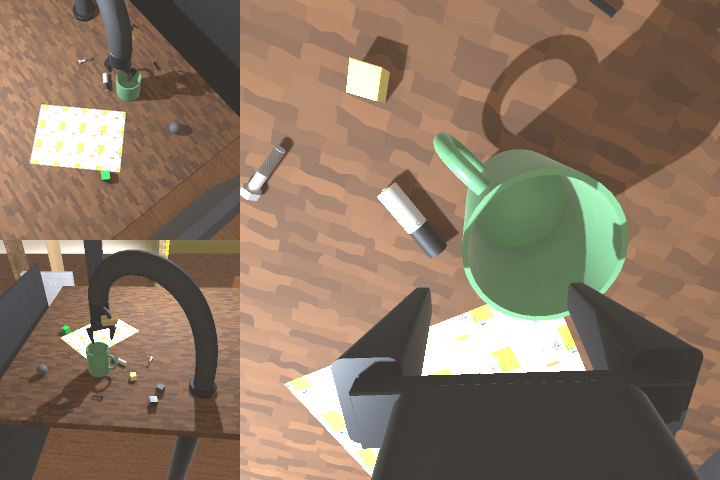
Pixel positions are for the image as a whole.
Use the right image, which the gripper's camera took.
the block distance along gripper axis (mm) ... 98
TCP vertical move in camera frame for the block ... up
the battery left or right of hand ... left
